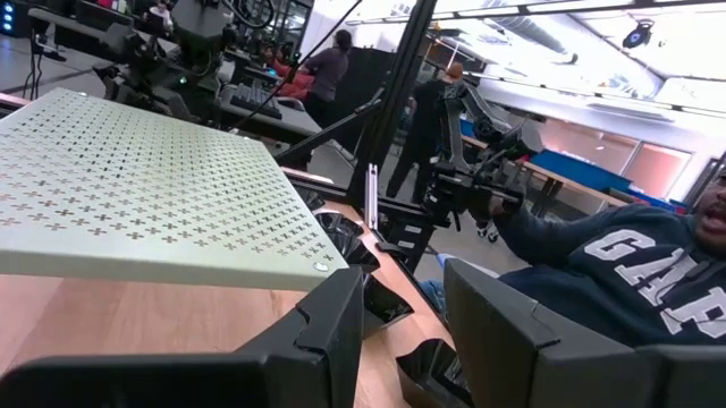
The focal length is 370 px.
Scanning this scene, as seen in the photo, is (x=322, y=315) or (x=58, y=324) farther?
(x=58, y=324)

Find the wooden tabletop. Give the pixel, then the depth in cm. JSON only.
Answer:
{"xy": [126, 317], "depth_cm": 31.5}

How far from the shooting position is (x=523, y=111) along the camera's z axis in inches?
197.02

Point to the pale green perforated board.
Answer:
(149, 193)

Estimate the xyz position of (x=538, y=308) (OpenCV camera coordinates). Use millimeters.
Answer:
(34, 20, 71)

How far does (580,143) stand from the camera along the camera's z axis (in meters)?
4.886

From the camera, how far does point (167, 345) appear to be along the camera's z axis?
0.304 m

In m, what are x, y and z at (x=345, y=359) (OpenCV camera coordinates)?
(-0.004, 0.031, 0.076)

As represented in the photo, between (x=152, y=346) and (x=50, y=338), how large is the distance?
68mm

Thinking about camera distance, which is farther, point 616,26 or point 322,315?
point 616,26

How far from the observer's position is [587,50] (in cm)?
454.6

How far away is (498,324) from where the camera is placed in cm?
7.1

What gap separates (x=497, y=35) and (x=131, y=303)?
17.348 feet

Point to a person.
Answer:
[635,285]

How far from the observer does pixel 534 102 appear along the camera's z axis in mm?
4948

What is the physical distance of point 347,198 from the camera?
0.854 m

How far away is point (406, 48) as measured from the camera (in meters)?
0.767

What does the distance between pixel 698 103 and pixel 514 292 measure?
5.965 metres

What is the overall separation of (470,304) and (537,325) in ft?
0.067

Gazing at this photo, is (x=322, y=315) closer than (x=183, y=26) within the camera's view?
Yes
